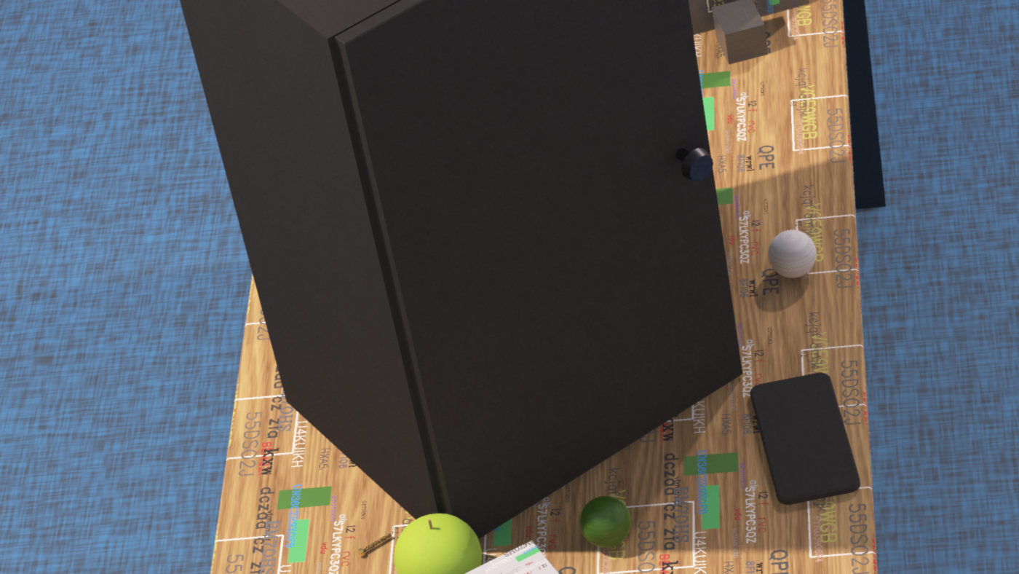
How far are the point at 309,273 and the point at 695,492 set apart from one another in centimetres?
37.5

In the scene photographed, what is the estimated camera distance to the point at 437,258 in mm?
2694

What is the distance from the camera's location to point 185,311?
4369 millimetres

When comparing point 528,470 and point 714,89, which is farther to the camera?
point 714,89

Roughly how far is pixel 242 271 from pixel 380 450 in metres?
1.53

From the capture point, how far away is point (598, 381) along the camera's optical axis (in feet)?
9.44

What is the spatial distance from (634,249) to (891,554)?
44.81 inches

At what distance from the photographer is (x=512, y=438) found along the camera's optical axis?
112.13 inches

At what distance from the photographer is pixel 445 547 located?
2799 millimetres

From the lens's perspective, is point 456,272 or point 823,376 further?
point 823,376

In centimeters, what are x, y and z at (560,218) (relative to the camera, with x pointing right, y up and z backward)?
(4.1, 5.5, -275.5)

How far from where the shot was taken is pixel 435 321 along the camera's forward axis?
2.73 metres

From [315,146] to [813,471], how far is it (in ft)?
1.73

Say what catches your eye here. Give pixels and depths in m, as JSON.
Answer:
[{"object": "block", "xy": [739, 30], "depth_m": 3.300}, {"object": "ball", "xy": [792, 253], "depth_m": 3.046}]

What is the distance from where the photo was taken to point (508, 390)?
9.241 ft

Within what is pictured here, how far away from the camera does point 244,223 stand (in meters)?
2.91

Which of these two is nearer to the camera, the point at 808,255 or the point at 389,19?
the point at 389,19

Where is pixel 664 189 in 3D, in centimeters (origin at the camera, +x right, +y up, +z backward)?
(12.7, 8.0, -281.3)
